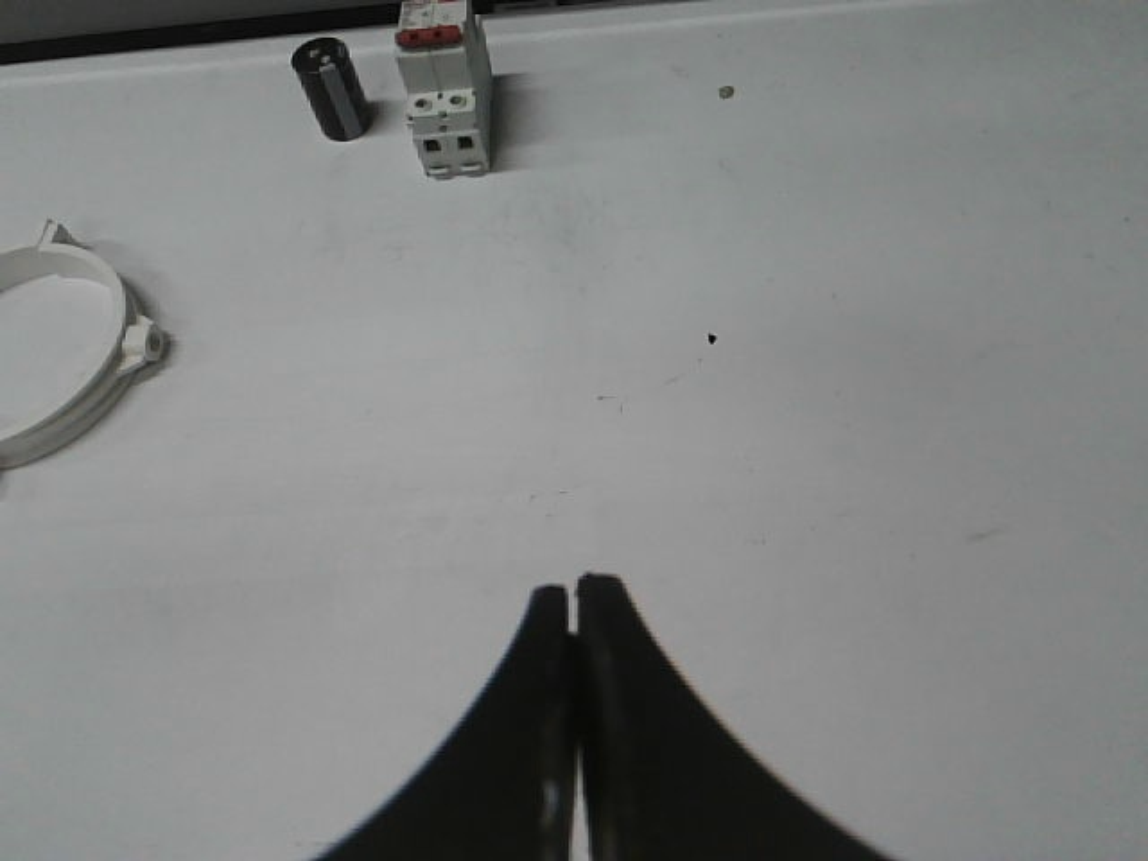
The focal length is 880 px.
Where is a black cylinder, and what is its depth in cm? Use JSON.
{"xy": [320, 61], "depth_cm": 46.5}
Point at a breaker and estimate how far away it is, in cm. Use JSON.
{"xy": [440, 40], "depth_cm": 42.6}
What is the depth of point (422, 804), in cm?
6.8
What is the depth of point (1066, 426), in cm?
36.4
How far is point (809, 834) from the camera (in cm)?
6.2
